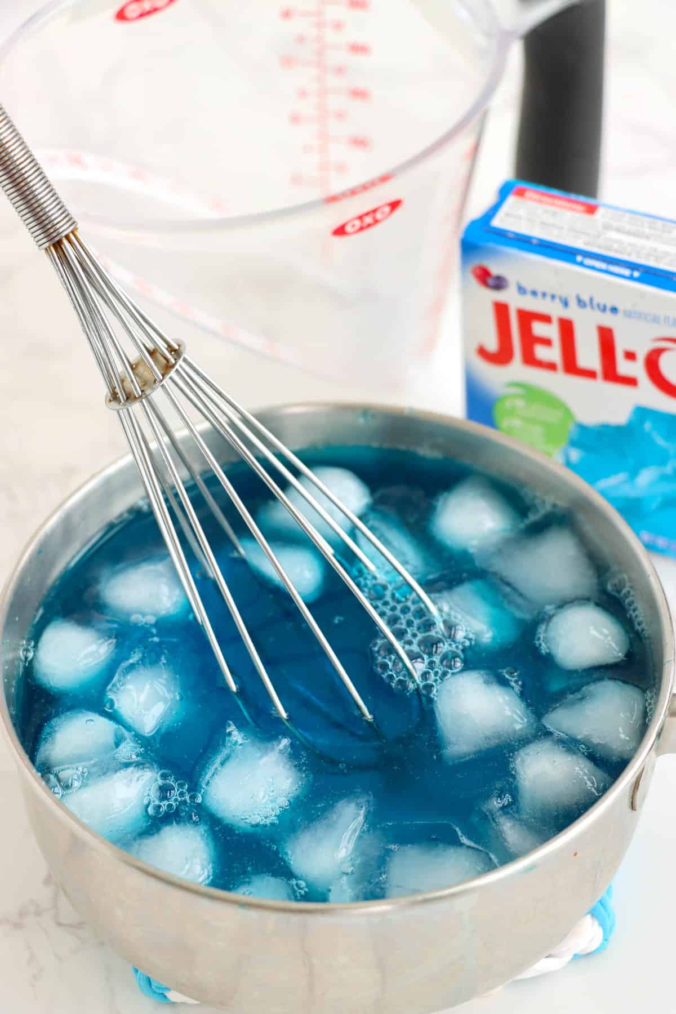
Would you say pixel [143, 576] sits under 20 centimetres away from the camera? Answer: no
Tell me the distance between the camera and the blue jello liquid. A rough figure will do. Don't use digits. Answer: forty-four centimetres
Given pixel [301, 857] and the ice cube located at [545, 567], return the one closer to the camera. Answer: pixel [301, 857]
Depth to pixel [613, 434], please. A rough figure will do. Don't use digits. Answer: fifty-four centimetres
Pixel [98, 597] is less than 80 centimetres from camera, true? Answer: yes
